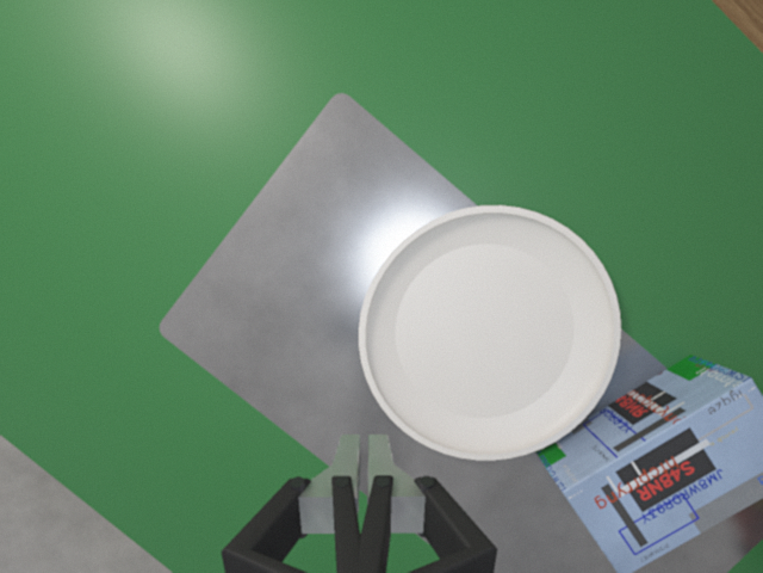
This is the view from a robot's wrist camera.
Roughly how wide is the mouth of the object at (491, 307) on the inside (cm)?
15.8 cm.
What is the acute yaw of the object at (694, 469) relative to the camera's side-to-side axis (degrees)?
35 deg.
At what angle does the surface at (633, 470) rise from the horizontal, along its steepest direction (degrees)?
0 deg.
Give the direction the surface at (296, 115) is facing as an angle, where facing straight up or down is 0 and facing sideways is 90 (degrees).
0 deg.
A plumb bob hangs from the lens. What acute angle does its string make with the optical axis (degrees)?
7 deg.
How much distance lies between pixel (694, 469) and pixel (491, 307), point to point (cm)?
14.4 cm.
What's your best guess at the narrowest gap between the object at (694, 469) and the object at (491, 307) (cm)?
0.7 cm.
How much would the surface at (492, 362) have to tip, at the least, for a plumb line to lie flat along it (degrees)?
90 deg.
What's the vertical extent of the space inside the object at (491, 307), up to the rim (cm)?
1.2 cm.
